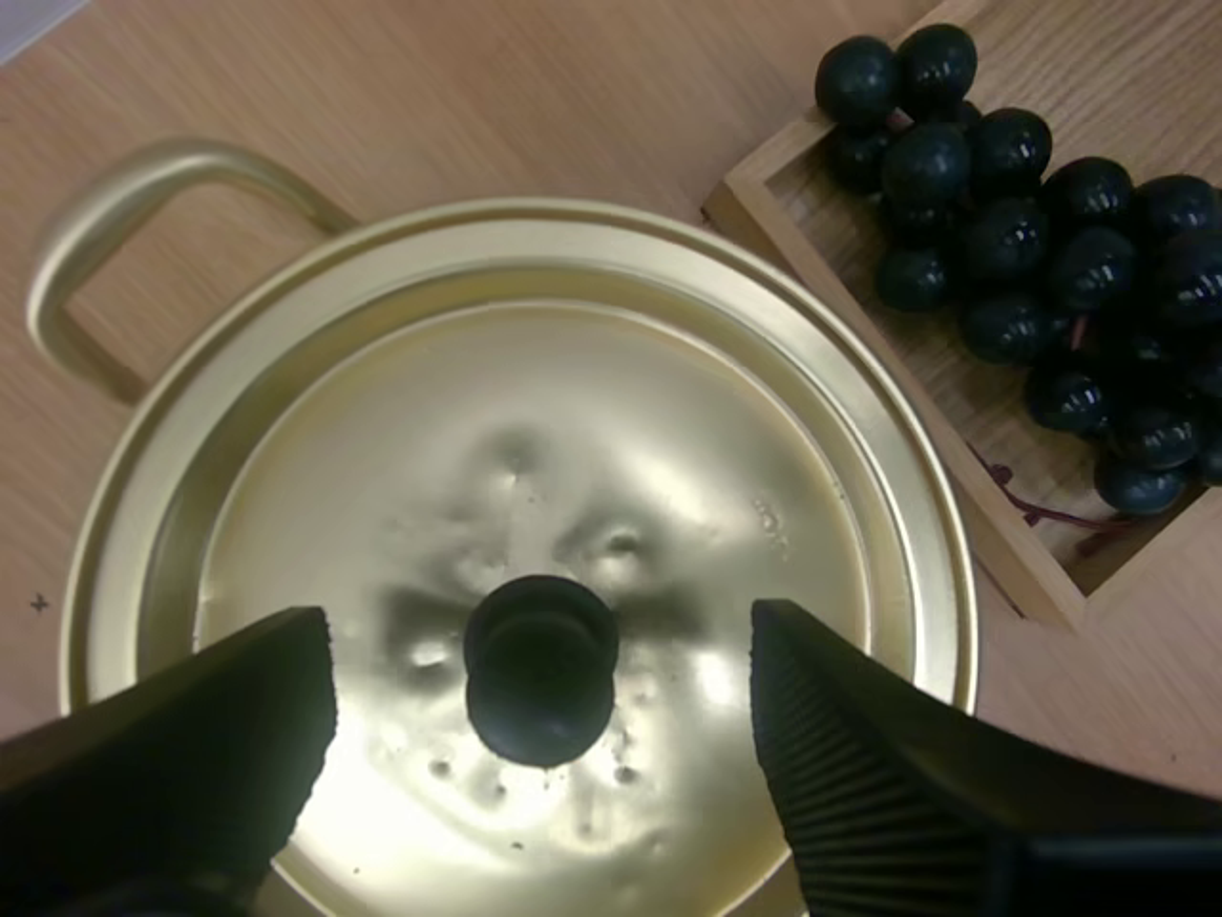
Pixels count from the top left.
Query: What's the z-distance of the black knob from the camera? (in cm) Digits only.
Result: 11.3
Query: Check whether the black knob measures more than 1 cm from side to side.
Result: yes
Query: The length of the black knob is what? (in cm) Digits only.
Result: 3.3
